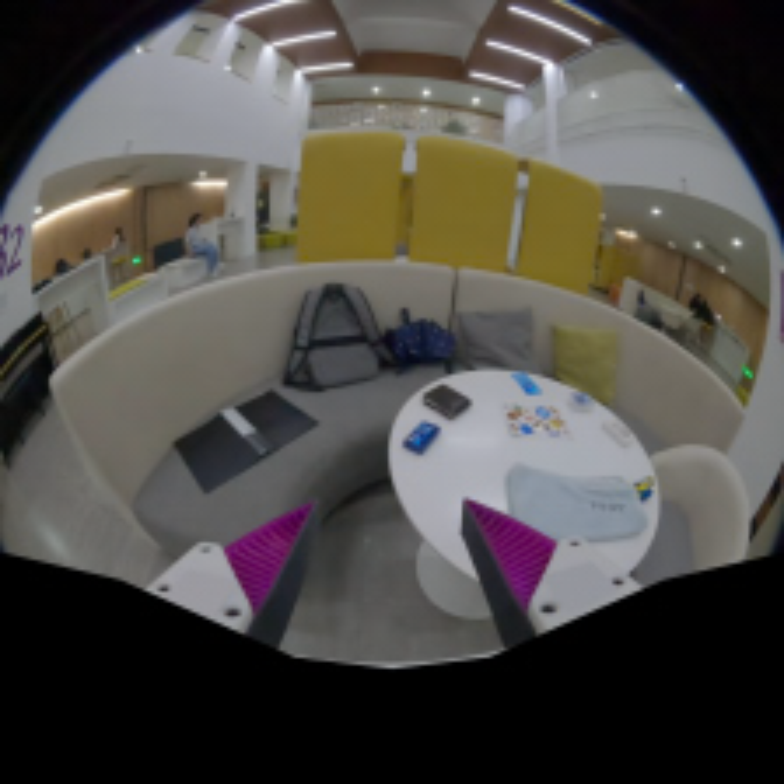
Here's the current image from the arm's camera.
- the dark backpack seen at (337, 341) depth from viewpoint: 1.34 metres
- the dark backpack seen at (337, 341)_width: 0.39 metres
